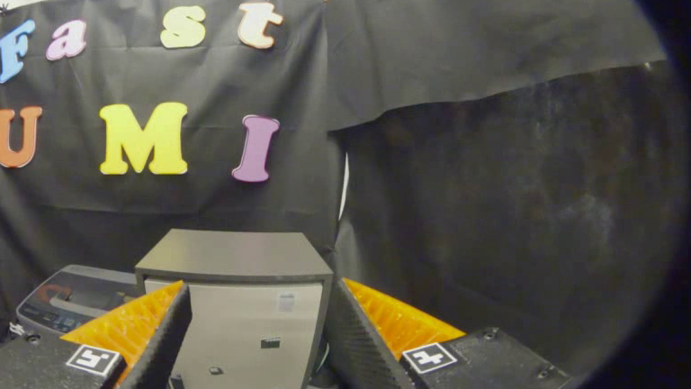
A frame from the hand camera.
How far apart are the black cloth wall at pixel 489,205 and the washing machine at pixel 238,330 in real space, point to point?

23.9 inches.

does the camera sit more than 9 inches from the black cloth wall at pixel 489,205

Yes.

depth from camera for the washing machine at pixel 238,330

21.5 inches.

